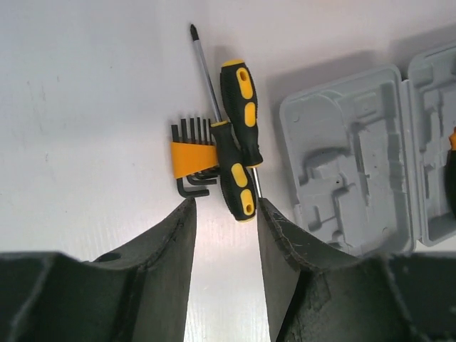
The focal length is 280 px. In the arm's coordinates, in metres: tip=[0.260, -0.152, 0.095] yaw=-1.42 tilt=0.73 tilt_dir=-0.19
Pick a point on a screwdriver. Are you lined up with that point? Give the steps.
Screwdriver: pixel (238, 190)
Where the gripper would land if it went straight down: (199, 175)
Error right in the image ~ 0.027 m
Error up in the image ~ -0.009 m
Image right, in the arm's axes = (cos(yaw), sin(yaw)) = (cos(-1.42), sin(-1.42)) = (0.150, -0.989)
Image up, in the arm's axes = (-sin(yaw), cos(yaw)) = (0.989, 0.150)
Move = error right * image right + error up * image up = 0.027 * (0.150, -0.989) + (-0.009) * (0.989, 0.150) = (-0.005, -0.028) m
New position = tip + move = (0.260, -0.152) + (-0.005, -0.028) = (0.255, -0.180) m
Distance to move = sqrt((-0.005)**2 + (-0.028)**2) = 0.028 m
Lined up (within 0.02 m)? 0.028 >= 0.02, so no
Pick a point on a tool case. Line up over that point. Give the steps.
Tool case: pixel (365, 135)
Where the gripper would land if it went straight down: (199, 175)
Error right in the image ~ 0.152 m
Error up in the image ~ 0.028 m
Image right, in the arm's axes = (cos(yaw), sin(yaw)) = (cos(-1.42), sin(-1.42)) = (0.150, -0.989)
Image up, in the arm's axes = (-sin(yaw), cos(yaw)) = (0.989, 0.150)
Move = error right * image right + error up * image up = 0.152 * (0.150, -0.989) + 0.028 * (0.989, 0.150) = (0.050, -0.146) m
New position = tip + move = (0.260, -0.152) + (0.050, -0.146) = (0.310, -0.298) m
Distance to move = sqrt(0.050**2 + (-0.146)**2) = 0.154 m
Already lined up (within 0.02 m)? 0.154 >= 0.02, so no
